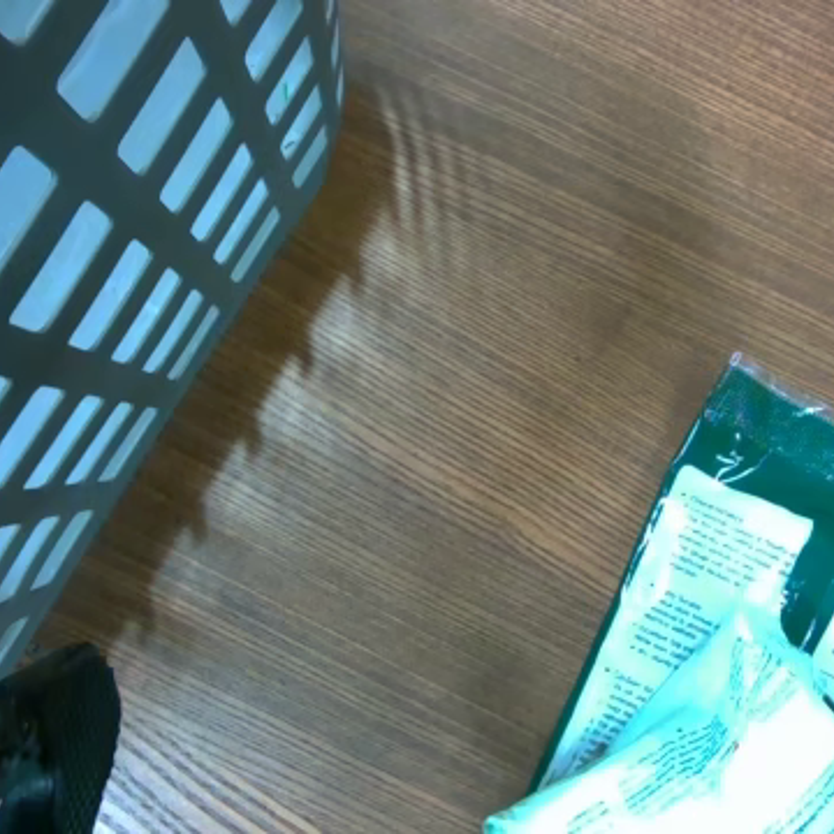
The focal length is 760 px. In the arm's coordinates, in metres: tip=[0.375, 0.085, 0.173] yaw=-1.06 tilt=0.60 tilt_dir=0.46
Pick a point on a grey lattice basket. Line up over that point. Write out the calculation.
Grey lattice basket: at (47, 161)
Where the gripper would land: (488, 579)
Offset right in the picture ≈ -0.074 m
Offset up in the picture ≈ 0.077 m
Picture right, in the arm's axes = (cos(yaw), sin(yaw)) = (cos(-1.06), sin(-1.06)) = (0.489, -0.872)
Picture up, in the arm's axes = (-sin(yaw), cos(yaw)) = (0.872, 0.489)
Move = offset right × picture right + offset up × picture up = -0.074 × (0.489, -0.872) + 0.077 × (0.872, 0.489) = (0.031, 0.102) m
Goal = tip + move = (0.375, 0.085) + (0.031, 0.102) = (0.406, 0.187) m
Distance to move = √(0.031² + 0.102²) = 0.107 m
Already lined up (within 0.02 m)? 0.107 ≥ 0.02, so no
